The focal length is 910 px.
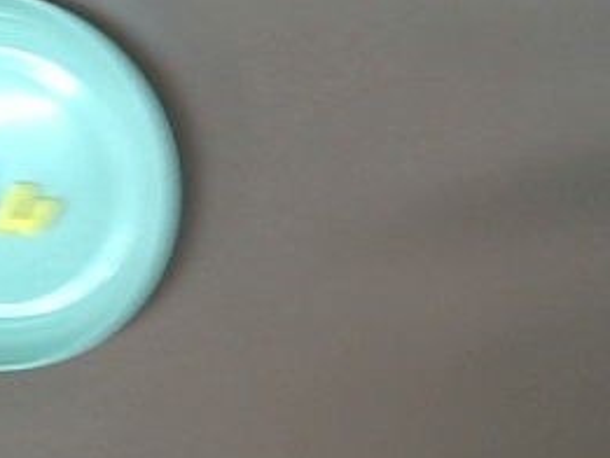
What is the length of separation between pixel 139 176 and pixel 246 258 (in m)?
0.073

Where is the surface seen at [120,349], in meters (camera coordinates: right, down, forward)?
(-0.104, 0.067, 0.505)

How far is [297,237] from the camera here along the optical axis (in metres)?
0.490

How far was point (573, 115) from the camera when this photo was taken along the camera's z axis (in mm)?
476

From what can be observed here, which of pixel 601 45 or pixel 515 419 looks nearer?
pixel 601 45

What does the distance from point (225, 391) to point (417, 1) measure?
0.236 meters

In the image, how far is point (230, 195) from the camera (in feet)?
1.593

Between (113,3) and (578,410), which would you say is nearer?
(113,3)

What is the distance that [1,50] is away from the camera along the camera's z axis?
1.511 ft

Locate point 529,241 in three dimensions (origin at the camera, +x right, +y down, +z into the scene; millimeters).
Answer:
(120, 7, 491)

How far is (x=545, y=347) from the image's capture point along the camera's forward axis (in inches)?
19.81

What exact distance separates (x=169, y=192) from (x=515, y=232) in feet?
0.608

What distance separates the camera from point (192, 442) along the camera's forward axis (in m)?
0.517

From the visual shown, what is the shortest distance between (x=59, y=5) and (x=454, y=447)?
324mm

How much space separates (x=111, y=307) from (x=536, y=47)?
259 millimetres

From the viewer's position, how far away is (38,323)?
48.8cm

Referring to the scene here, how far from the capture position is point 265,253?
0.492 m

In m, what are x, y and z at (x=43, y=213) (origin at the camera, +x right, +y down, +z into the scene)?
(-0.140, -0.008, 0.480)

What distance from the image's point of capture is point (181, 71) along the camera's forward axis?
18.57 inches

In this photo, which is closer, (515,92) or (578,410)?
(515,92)

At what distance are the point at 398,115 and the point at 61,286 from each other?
202mm
